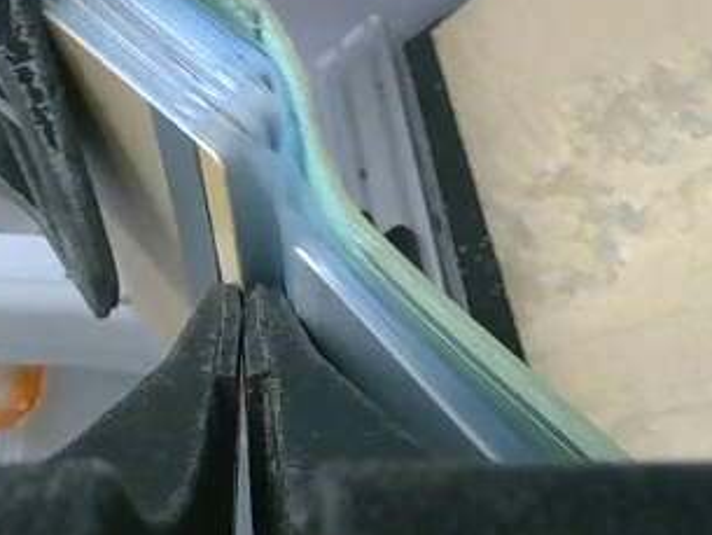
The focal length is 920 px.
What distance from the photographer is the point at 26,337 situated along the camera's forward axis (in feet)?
1.353

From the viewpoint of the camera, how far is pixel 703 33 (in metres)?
0.487

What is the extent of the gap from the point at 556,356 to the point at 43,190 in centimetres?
37.2

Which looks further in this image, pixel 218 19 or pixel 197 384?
pixel 218 19

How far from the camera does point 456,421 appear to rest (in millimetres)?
113

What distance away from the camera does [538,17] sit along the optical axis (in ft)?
1.906

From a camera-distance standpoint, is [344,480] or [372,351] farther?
[372,351]

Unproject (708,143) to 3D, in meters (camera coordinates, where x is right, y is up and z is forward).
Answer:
(0.170, 0.061, 0.464)

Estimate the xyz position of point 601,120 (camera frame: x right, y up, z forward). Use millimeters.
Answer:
(133, 81, 516)

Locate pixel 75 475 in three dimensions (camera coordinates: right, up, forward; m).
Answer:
(-0.011, -0.008, 0.035)

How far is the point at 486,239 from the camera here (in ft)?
1.797

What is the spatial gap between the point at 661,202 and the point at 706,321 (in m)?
0.068

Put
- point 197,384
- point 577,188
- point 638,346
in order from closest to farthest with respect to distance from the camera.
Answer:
1. point 197,384
2. point 638,346
3. point 577,188

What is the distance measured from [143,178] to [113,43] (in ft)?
0.072

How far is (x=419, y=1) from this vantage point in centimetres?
68.5

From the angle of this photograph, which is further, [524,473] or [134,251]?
[134,251]

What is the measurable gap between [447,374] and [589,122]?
17.19 inches

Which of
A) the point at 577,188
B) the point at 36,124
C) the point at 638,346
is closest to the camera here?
the point at 36,124

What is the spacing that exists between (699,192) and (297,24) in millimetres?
348

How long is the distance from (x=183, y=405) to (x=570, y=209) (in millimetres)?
442

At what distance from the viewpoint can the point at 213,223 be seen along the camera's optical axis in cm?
12.9

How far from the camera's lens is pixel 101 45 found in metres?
0.129

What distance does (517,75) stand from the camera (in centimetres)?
57.7
